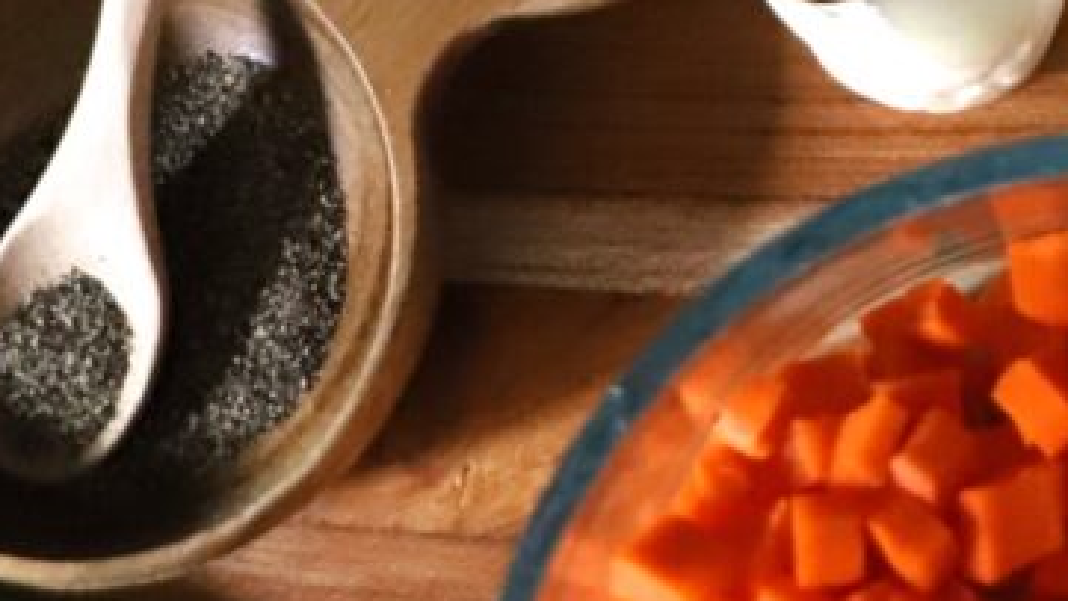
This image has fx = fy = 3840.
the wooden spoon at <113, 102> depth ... 43.9 centimetres
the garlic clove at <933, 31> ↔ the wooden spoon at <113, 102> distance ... 9.5 centimetres
